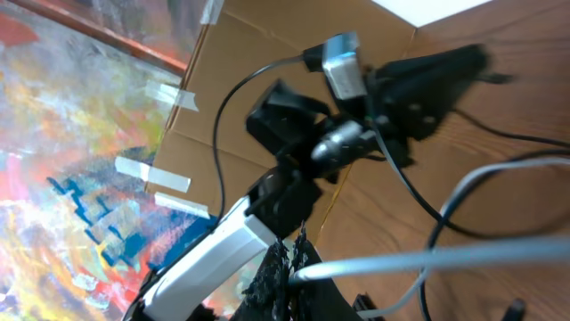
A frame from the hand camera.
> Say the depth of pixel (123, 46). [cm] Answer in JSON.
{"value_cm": 80.8}
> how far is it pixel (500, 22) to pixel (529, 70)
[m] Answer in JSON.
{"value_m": 0.168}
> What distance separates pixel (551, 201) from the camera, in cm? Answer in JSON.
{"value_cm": 39.3}
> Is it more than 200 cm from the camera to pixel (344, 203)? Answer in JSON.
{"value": false}
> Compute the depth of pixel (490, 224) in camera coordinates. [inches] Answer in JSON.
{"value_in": 18.1}
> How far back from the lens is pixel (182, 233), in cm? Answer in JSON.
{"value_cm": 94.9}
